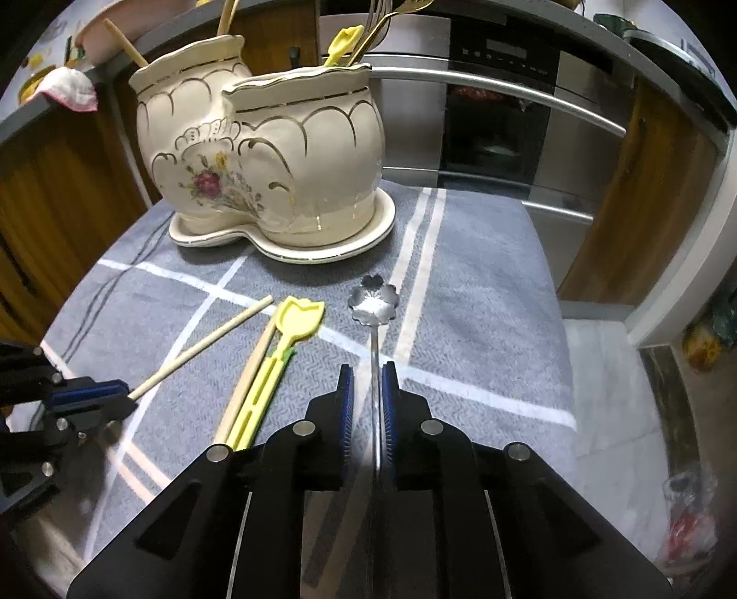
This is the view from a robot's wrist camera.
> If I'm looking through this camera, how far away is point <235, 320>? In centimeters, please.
15.4
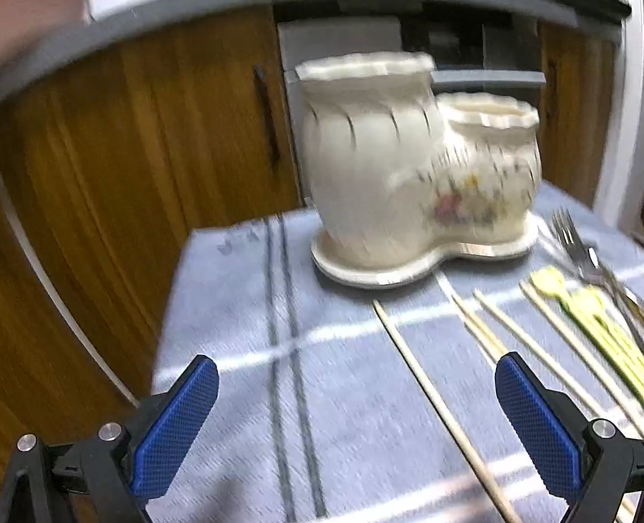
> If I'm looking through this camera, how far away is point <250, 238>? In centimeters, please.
33.8
